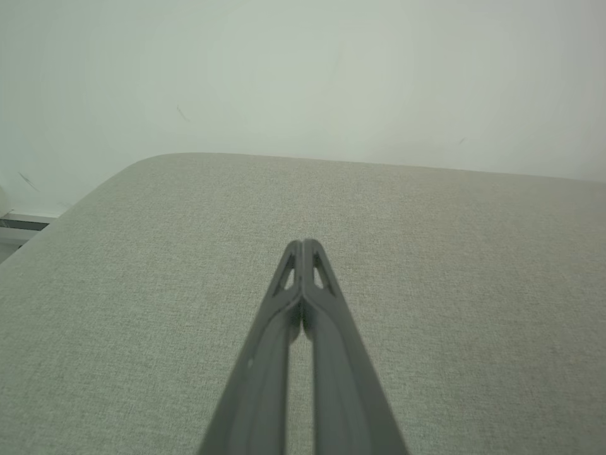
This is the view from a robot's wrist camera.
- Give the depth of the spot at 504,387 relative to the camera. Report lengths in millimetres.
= 204
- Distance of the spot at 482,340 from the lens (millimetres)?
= 229
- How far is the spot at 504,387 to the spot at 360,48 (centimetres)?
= 58.5
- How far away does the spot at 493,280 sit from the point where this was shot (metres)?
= 0.274
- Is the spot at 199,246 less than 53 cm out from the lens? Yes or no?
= yes
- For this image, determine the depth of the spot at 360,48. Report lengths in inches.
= 22.9
